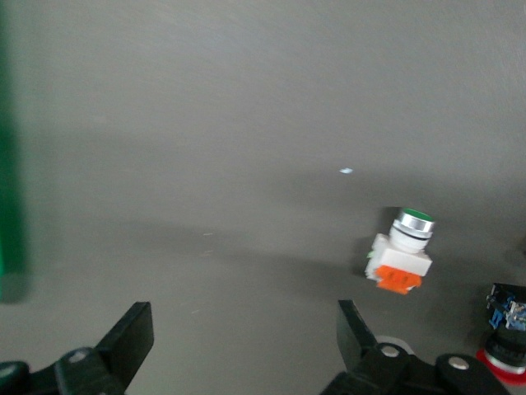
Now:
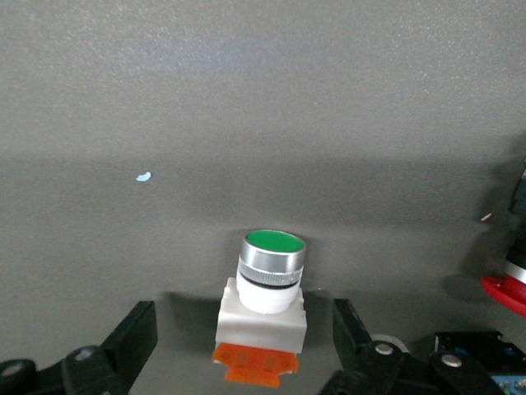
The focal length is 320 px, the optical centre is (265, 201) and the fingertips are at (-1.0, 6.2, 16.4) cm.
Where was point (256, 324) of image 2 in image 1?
[401, 256]
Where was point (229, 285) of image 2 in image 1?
[381, 237]
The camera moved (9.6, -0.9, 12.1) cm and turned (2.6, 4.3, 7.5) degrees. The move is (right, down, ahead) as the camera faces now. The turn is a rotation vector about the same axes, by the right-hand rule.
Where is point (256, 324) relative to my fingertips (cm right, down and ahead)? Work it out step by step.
In image 1: (401, 256)
Lens distortion: small
Corrected for the turn = (401, 256) rotated by (-2.6, -4.3, -7.5) degrees = (381, 253)
Parallax in x = 381 − 256 = 125 px
Pixels from centre = 381 − 265 = 116 px
Depth = (focal length × move right − pixels from centre × move ahead) / parallax = (320 × 9.6 − 116 × 12.1) / 125 = (3072 − 1403.6) / 125 = 1668.4 / 125 = 13.3 cm
Right of the camera = (x − centre x) × depth / focal length = (256 − 265) × 13.3 / 320 = -0.4 cm
Down from the camera = (y − centre y) × depth / focal length = (324 − 201) × 13.3 / 320 = 5.1 cm
Offset = (right, down, depth) − fingertips = (-0.4, 5.1, 13.3) − (-1.0, 6.2, 16.4) = (0.6, -1.1, -3.1) cm
If I closed now, would that point be between the fingertips? maybe
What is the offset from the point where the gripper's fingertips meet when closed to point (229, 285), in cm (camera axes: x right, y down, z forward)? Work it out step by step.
In image 1: (381, 237)
Lens distortion: small
Corrected for the turn = (381, 237) rotated by (-2.6, -4.3, -7.5) degrees = (360, 237)
Parallax in x = 360 − 229 = 131 px
Pixels from centre = 360 − 265 = 95 px
Depth = (focal length × move right − pixels from centre × move ahead) / parallax = (320 × 9.6 − 95 × 12.1) / 131 = (3072 − 1149.5) / 131 = 1922.5 / 131 = 14.7 cm
Right of the camera = (x − centre x) × depth / focal length = (229 − 265) × 14.7 / 320 = -1.7 cm
Down from the camera = (y − centre y) × depth / focal length = (285 − 201) × 14.7 / 320 = 3.9 cm
Offset = (right, down, depth) − fingertips = (-1.7, 3.9, 14.7) − (-1.0, 6.2, 16.4) = (-0.7, -2.3, -1.7) cm
If I closed now, would that point be between the fingertips? no
